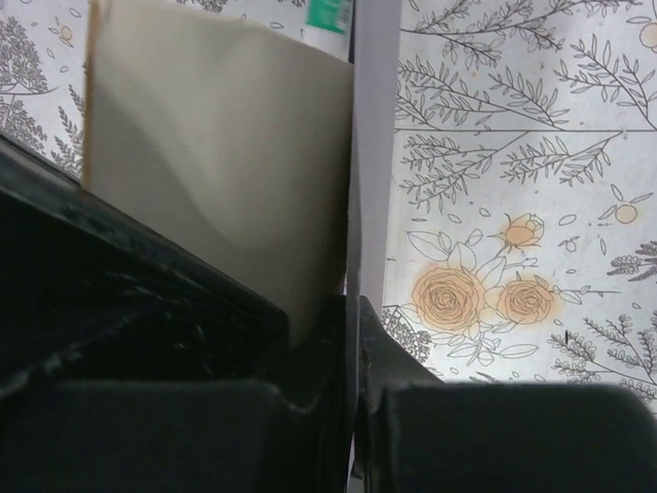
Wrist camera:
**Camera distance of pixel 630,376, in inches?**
9 inches.

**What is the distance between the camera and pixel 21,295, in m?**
Depth: 0.06 meters.

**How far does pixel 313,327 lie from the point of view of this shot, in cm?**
Looks like 11 centimeters.

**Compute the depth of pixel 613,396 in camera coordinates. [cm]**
That's 3 centimeters.

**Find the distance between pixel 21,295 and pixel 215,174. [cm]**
Around 4 centimeters.

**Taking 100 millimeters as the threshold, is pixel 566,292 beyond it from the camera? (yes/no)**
yes

